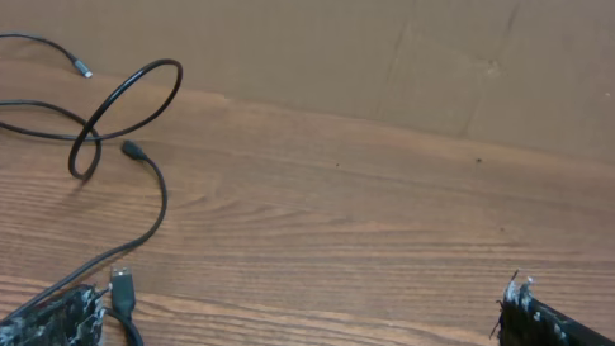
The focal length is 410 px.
<question>Distance from camera to the point at (561, 43) minus distance to the point at (302, 341): what is it? Use centimeters. Round it.</question>
<answer>30</answer>
<question>The point at (1, 287) and the point at (417, 222): which of them is farther from the lens?</question>
<answer>point at (417, 222)</answer>
<question>Which is the far one, the point at (107, 321) or the point at (487, 94)?</question>
<answer>point at (487, 94)</answer>
